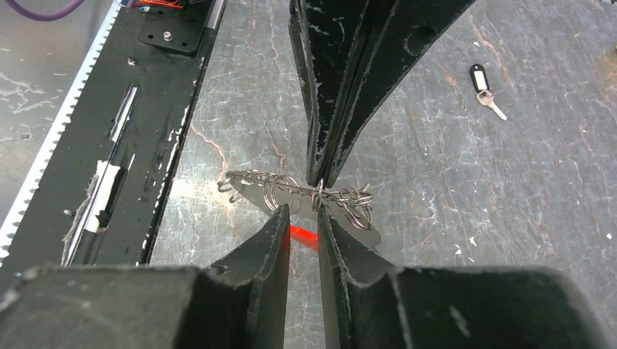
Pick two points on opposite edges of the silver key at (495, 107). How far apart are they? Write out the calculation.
True size ≈ 5.2 cm
Edge pixels: (480, 92), (506, 118)
Size in pixels = √((506 - 480)² + (118 - 92)²) = 37 px
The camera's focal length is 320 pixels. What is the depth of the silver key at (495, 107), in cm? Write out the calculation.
Distance = focal length · true size / size in pixels = 320 · 5.2 / 37 = 45.0 cm
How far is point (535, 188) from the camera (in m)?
0.415
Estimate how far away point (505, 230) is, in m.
0.385
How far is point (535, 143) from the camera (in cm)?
44.1
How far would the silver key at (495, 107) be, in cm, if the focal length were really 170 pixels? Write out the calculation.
Distance = focal length · true size / size in pixels = 170 · 5.2 / 37 = 23.9 cm
